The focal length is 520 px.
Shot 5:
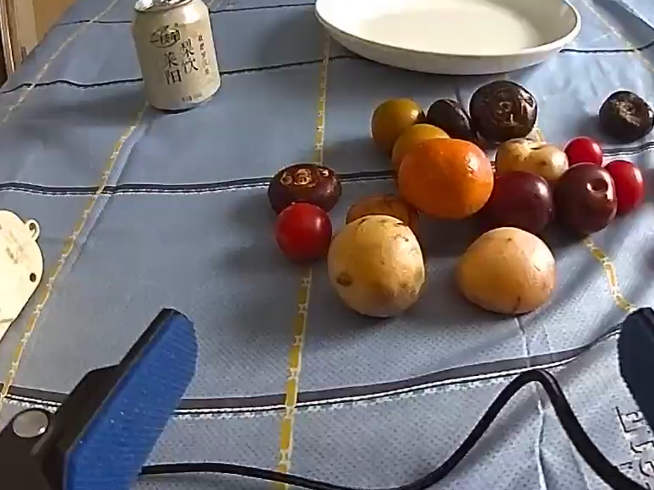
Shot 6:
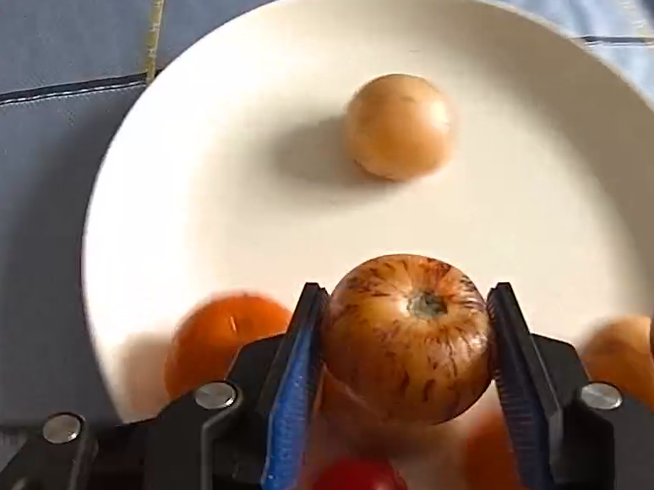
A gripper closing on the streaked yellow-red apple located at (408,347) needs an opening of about 3.4 centimeters.
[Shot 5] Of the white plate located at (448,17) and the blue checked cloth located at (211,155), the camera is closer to the blue checked cloth.
